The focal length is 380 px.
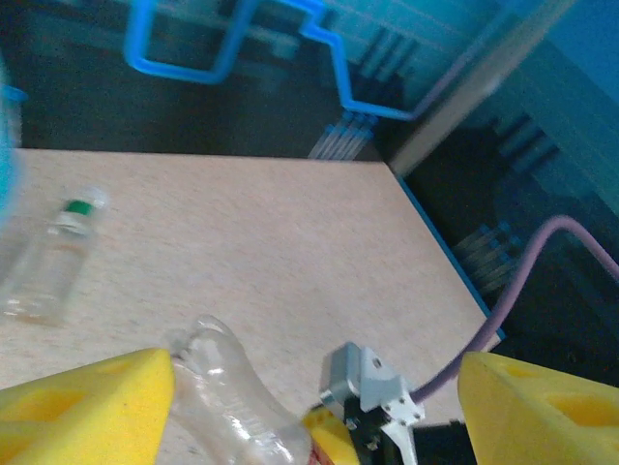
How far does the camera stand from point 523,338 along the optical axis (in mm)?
206

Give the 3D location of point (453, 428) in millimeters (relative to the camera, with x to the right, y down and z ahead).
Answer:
(95, 130, 247)

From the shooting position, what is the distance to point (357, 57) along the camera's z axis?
2.020ft

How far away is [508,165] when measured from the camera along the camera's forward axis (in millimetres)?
776

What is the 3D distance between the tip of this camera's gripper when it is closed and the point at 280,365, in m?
0.428

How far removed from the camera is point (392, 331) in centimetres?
63.3

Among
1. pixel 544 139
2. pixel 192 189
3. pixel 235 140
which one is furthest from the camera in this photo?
pixel 544 139

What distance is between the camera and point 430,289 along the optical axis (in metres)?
0.753

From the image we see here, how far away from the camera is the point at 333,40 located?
1.852 feet

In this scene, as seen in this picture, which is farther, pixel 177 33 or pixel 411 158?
pixel 411 158

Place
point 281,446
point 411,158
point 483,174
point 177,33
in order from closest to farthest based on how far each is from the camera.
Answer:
point 281,446, point 177,33, point 483,174, point 411,158

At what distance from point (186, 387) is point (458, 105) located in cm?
81.3

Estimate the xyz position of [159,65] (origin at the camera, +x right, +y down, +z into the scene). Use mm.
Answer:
(-192, -212, 477)

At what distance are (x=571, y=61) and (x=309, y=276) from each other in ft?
2.009

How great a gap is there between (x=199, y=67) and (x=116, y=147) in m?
0.176

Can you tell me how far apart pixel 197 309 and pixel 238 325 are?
57 mm

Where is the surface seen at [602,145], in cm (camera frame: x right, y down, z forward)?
(51.3, -15.1, 65.2)

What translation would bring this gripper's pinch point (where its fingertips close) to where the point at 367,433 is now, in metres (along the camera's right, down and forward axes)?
(0.031, 0.080, 0.119)

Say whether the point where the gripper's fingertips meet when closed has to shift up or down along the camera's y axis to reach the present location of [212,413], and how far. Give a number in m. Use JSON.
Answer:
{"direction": "down", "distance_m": 0.081}

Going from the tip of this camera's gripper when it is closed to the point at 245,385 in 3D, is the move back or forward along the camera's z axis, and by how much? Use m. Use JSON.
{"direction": "forward", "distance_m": 0.151}

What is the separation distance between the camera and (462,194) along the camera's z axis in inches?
33.86

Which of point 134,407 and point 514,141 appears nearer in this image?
point 134,407

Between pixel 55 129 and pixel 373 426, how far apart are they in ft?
1.710

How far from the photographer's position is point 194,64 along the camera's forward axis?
498 millimetres

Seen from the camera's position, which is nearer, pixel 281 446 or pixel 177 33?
pixel 281 446

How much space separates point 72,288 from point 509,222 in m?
0.779

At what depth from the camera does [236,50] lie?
509mm
